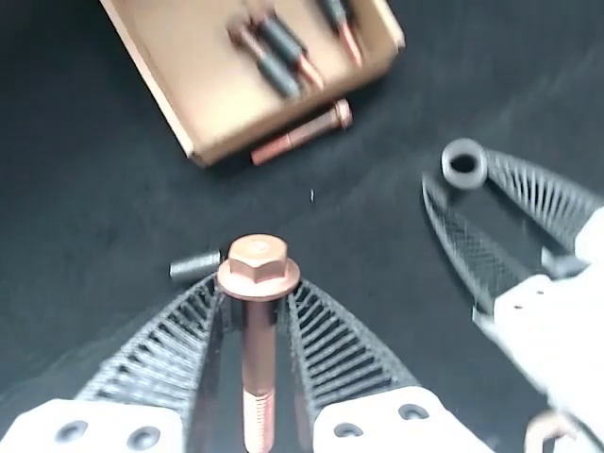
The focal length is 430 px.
Input: the depth at the spot at (190, 374)?
Output: Roughly 8.8 cm.
Input: Estimate the distance from the camera to the spot at (293, 200).
Output: Roughly 28.5 cm.
Input: From the viewpoint of this shot, is the spot at (436, 133) under 50 cm away? Yes or no?
Output: Yes.
Input: From the camera, how far is the spot at (105, 280)?
Output: Roughly 28.6 cm.
